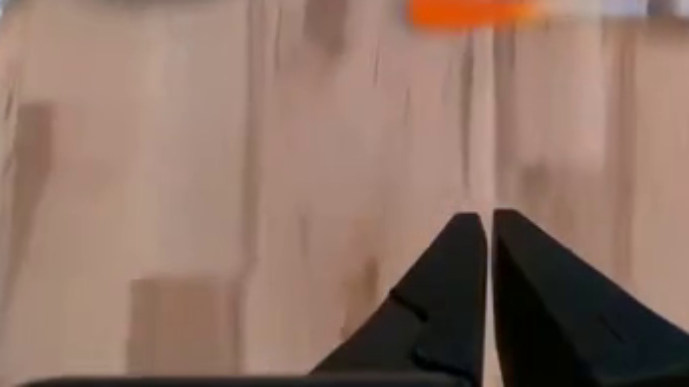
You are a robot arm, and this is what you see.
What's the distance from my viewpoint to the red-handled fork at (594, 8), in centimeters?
24.8 centimeters.
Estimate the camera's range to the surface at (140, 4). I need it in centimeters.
Roughly 25.2 centimeters.
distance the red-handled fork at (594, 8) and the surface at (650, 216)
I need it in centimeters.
I get 8.6 centimeters.
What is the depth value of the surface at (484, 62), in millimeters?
Looks like 248 millimeters.
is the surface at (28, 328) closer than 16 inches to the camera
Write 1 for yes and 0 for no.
1
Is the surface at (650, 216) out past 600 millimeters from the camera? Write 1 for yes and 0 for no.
0
